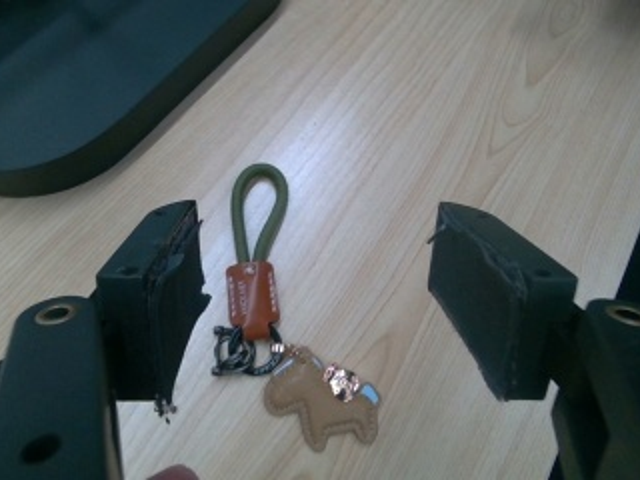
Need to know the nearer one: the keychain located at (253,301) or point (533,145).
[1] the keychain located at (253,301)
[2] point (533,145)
1
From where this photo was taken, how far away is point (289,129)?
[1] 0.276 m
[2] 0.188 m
1
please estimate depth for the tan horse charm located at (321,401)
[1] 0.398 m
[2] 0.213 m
2
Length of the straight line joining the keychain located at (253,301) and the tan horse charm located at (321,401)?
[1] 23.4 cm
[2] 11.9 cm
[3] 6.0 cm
3
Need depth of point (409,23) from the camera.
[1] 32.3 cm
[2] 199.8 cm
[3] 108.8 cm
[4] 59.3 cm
1
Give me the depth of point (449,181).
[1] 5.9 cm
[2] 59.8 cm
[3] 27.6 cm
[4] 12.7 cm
3
